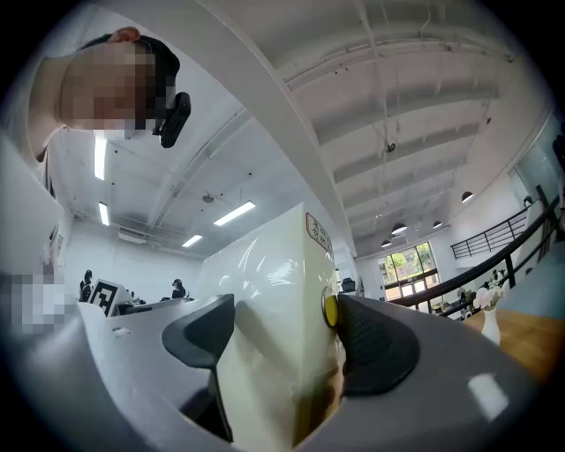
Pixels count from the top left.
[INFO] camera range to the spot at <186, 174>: 2305 mm
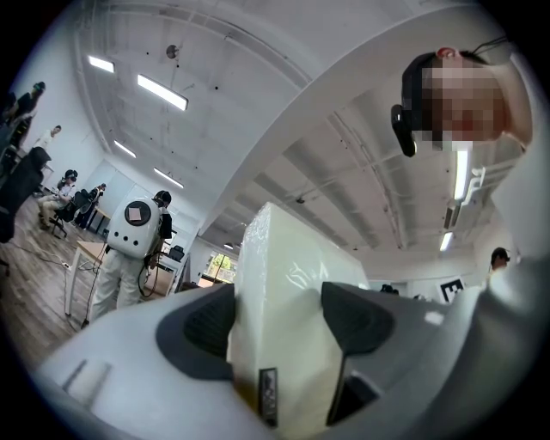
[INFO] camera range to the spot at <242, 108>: 1938 mm
